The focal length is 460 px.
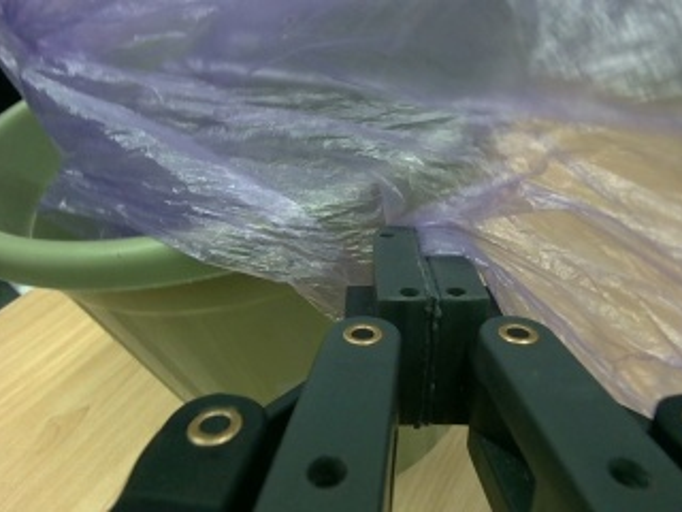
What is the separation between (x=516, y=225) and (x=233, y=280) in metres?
0.081

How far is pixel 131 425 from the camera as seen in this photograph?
316mm

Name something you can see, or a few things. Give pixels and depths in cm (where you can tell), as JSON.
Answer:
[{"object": "bucket", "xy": [52, 250], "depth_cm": 12.5}, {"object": "film", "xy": [350, 137]}]

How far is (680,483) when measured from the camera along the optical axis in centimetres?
4.4

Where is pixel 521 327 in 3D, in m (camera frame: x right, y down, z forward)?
(0.030, 0.012, 0.076)

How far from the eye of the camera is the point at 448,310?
0.086 m

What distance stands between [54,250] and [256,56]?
0.306ft

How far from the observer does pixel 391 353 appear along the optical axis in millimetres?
73

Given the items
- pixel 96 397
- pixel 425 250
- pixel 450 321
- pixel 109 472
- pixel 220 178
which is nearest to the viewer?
pixel 450 321

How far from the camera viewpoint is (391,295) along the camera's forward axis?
0.088 m

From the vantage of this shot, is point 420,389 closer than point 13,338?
Yes

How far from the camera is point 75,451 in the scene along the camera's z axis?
12.22 inches

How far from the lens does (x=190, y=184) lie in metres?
0.134

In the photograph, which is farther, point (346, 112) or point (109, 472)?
point (109, 472)

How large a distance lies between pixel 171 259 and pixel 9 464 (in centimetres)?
29.6

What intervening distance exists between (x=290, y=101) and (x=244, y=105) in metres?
0.016

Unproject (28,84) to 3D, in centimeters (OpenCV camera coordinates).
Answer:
(-10.6, -5.8, 16.5)

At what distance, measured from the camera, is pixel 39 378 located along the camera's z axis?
0.367m
